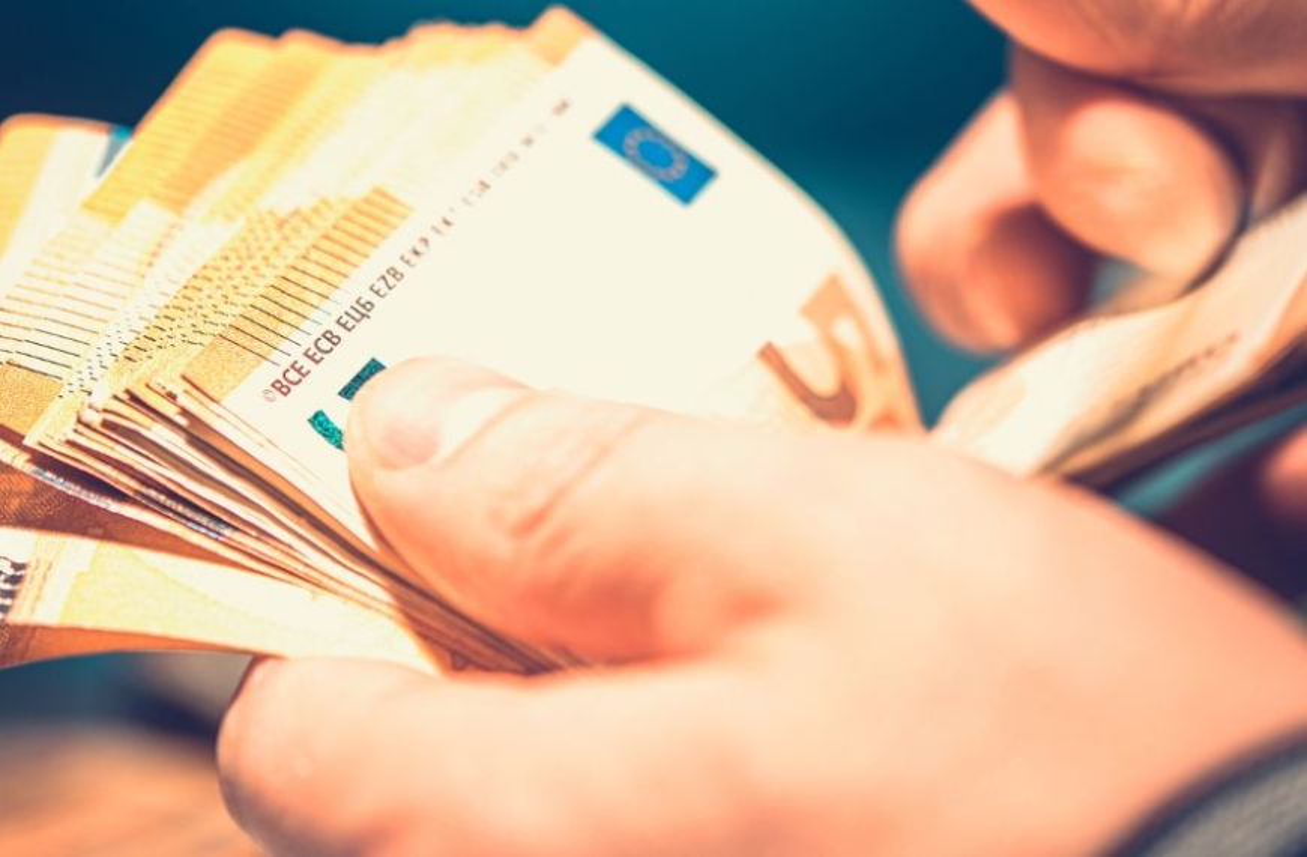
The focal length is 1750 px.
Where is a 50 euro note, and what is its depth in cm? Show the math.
Location: (574, 286)
Opposite edges: (190, 364), (845, 244)
Size in pixels = sqrt((845 - 190)**2 + (364 - 244)**2) = 666 px
Actual size ~ 9.2 cm
Distance = focal length * actual size / size in pixels = 1750 * 9.2 / 666 = 24.2 cm
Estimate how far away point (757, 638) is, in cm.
16.1
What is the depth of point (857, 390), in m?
0.264
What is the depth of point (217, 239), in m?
0.233
